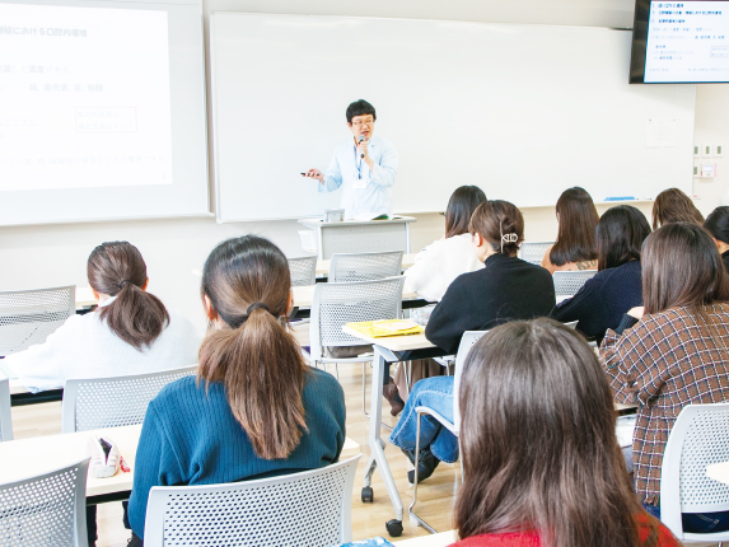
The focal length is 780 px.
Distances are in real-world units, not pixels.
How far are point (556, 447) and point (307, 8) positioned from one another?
5935 mm

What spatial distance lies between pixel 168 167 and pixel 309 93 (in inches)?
50.5

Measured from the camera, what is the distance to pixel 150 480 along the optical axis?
5.20 feet

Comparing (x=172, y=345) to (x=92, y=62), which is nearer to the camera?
(x=172, y=345)

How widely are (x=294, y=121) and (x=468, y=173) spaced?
169 centimetres

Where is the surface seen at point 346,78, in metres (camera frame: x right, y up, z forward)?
(-0.15, 1.61, 6.44)

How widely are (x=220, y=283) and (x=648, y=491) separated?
51.2 inches

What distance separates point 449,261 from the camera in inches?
153

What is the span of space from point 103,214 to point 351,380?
233cm

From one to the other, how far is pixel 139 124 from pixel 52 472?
15.7 feet

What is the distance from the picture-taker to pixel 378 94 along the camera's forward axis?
657cm

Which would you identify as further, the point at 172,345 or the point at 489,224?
the point at 489,224

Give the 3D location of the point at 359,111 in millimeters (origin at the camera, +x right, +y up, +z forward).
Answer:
(-39, 1244, 5984)

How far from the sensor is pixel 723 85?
26.3 ft

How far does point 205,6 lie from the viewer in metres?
6.02

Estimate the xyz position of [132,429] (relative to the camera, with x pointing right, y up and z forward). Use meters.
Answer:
(-0.63, -0.42, 2.11)

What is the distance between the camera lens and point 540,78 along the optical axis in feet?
23.3

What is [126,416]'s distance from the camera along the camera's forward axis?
2297 mm

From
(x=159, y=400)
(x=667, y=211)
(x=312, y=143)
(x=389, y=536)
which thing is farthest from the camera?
(x=312, y=143)

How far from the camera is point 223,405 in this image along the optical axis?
156 centimetres

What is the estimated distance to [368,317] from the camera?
3953 millimetres

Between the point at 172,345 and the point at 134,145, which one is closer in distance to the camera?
the point at 172,345

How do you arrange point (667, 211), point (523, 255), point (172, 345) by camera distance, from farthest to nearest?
1. point (523, 255)
2. point (667, 211)
3. point (172, 345)
